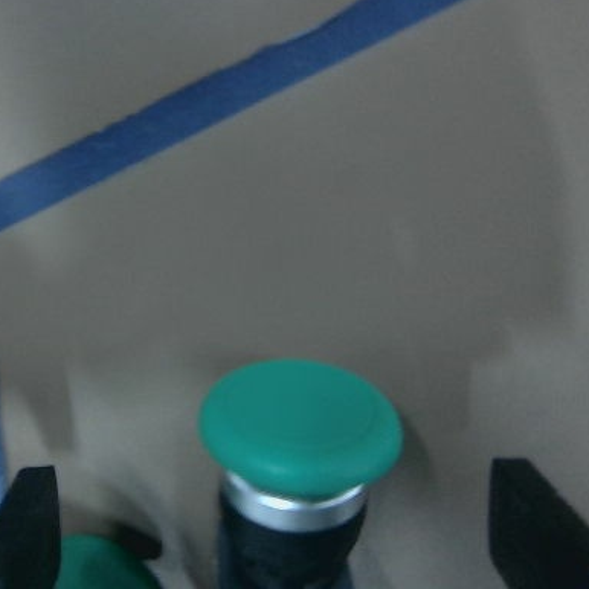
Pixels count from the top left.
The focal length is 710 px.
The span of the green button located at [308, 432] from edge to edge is 4 cm.
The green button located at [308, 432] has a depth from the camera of 14 cm.
